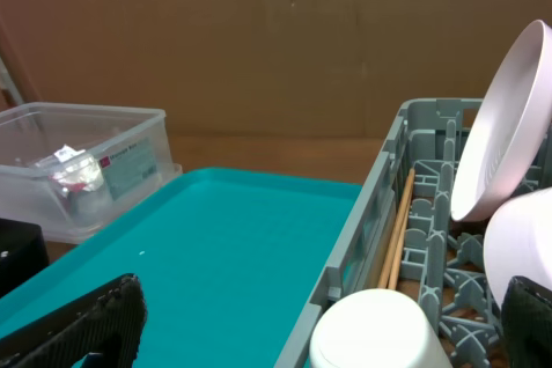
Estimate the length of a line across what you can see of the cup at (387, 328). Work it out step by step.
True size ≈ 5.3 cm
Edges: (315, 328), (432, 328)
Size in pixels = 432 - 315 = 117 px
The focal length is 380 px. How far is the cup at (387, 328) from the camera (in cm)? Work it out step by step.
Depth = focal length × true size / size in pixels = 380 × 5.3 / 117 = 17.2 cm
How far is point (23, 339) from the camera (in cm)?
6.2
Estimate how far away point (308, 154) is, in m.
0.602
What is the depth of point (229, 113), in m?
0.700
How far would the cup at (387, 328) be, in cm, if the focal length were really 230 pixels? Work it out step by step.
Depth = focal length × true size / size in pixels = 230 × 5.3 / 117 = 10.4 cm
